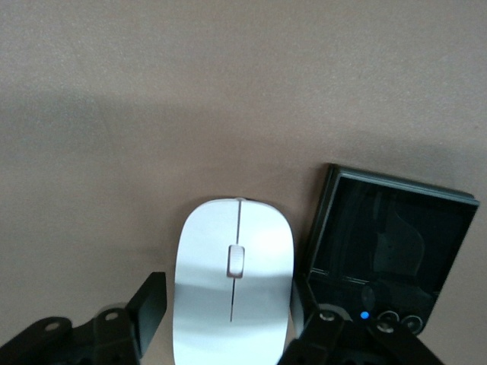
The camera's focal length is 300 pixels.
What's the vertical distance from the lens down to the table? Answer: 14.4 centimetres
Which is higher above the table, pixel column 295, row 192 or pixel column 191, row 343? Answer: pixel column 191, row 343
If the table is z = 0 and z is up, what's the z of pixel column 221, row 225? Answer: 1.9 centimetres
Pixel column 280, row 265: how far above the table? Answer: 2.1 centimetres
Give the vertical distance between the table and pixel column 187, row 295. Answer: 2.3 centimetres
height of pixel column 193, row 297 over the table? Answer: 2.4 centimetres
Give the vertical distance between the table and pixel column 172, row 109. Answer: 0.0 centimetres
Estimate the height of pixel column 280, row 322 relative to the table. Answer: 2.4 centimetres
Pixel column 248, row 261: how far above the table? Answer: 2.3 centimetres
